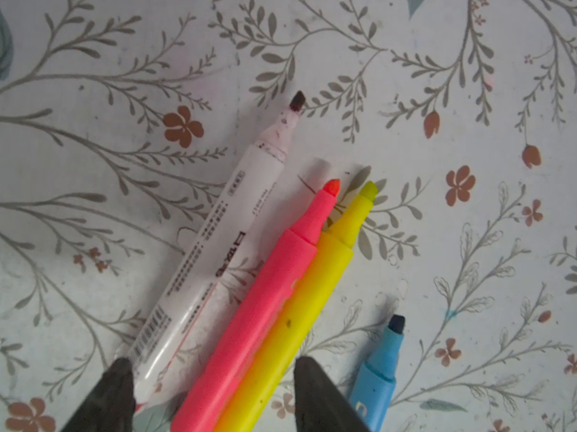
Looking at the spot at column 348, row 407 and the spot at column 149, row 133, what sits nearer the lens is the spot at column 348, row 407.
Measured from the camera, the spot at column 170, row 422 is 13.9 centimeters away.
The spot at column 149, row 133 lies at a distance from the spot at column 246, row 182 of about 4.0 centimeters.
